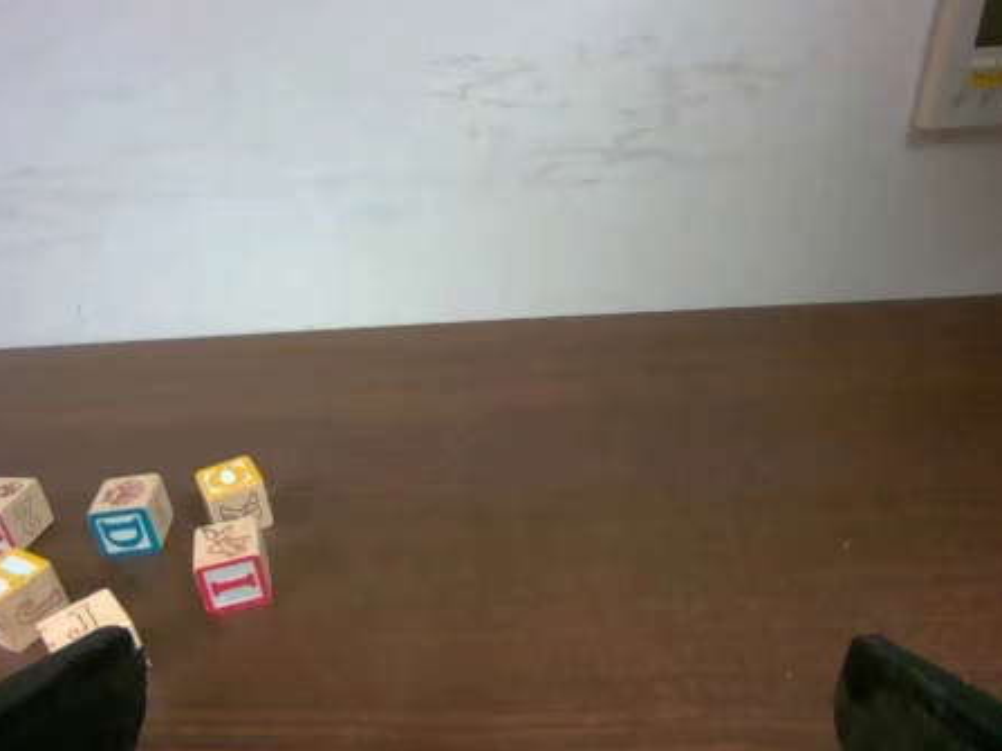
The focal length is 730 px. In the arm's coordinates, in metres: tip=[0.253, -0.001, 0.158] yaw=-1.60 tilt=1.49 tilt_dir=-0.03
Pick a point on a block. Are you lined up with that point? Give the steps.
Block: at (12, 592)
Where the gripper would land if lowered vertically: below the picture
Gap right in the picture ≈ -0.219 m
Gap up in the picture ≈ 0.171 m
Picture right, in the arm's axes = (cos(yaw), sin(yaw)) = (cos(-1.60), sin(-1.60)) = (-0.029, -1.000)
Picture up, in the arm's axes = (-sin(yaw), cos(yaw)) = (1.000, -0.029)
Move = gap right × picture right + gap up × picture up = -0.219 × (-0.029, -1.000) + 0.171 × (1.000, -0.029) = (0.177, 0.214) m
Target = tip + move = (0.253, -0.001) + (0.177, 0.214) = (0.430, 0.213) m
Length of the move = √(0.177² + 0.214²) = 0.278 m
Lined up (within 0.02 m)? 0.278 ≥ 0.02, so no
